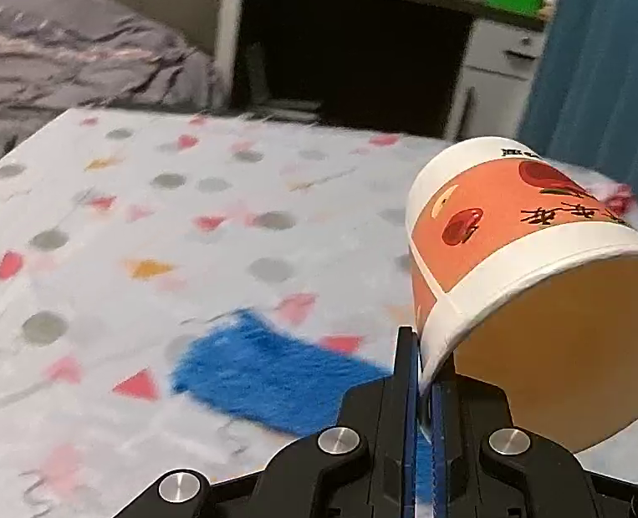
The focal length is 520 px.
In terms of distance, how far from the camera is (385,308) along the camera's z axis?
0.353 metres

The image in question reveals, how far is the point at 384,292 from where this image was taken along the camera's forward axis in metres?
0.370

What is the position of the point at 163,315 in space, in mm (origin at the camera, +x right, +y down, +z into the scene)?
(-102, 37, 319)

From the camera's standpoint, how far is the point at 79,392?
0.257 metres

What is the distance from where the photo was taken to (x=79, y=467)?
0.218 meters

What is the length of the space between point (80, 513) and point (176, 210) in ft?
0.912

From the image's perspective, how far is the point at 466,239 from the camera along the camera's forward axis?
0.372 ft

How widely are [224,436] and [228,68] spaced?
1.292 metres

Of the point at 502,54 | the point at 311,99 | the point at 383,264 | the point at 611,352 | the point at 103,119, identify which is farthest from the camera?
the point at 311,99

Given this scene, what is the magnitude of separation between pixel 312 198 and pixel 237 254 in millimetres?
118

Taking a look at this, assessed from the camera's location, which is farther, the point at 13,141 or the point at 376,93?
the point at 376,93

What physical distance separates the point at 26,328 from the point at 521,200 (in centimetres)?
30.1

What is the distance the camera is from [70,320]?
0.300m

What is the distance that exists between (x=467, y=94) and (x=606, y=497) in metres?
1.429

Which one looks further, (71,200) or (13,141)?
(13,141)

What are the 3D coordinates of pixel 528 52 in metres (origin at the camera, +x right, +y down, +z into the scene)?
(0.570, -0.582, 1.254)

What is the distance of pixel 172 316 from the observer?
1.050 feet

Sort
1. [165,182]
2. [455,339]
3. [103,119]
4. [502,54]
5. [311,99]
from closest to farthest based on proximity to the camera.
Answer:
[455,339] → [165,182] → [103,119] → [502,54] → [311,99]

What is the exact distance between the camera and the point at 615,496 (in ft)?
0.221

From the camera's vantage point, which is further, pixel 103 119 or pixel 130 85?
pixel 130 85

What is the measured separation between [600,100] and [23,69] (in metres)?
1.371

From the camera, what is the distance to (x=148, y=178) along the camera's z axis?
1.539ft

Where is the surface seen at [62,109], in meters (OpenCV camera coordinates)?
(-0.521, -0.276, 0.885)
